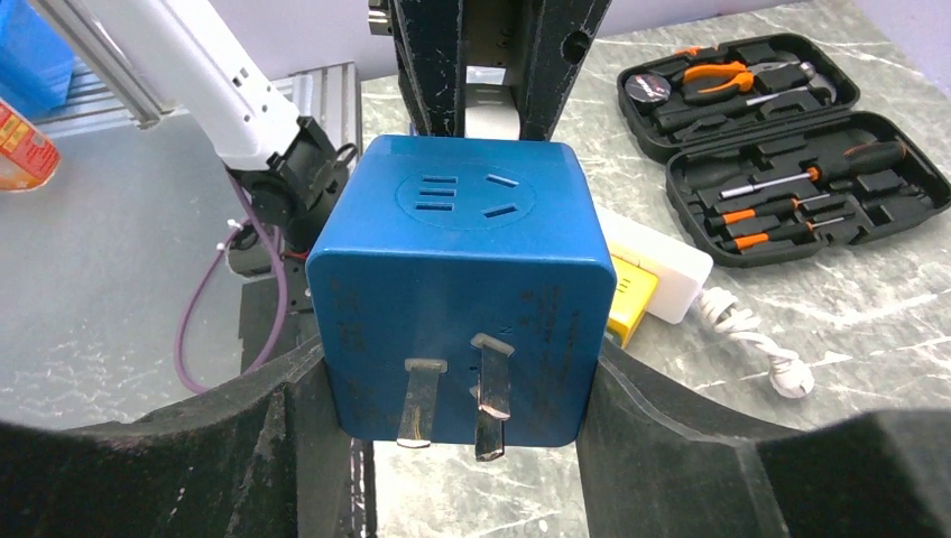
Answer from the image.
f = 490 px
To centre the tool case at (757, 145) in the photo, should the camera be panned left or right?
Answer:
right
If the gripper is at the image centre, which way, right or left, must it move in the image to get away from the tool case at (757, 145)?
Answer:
left
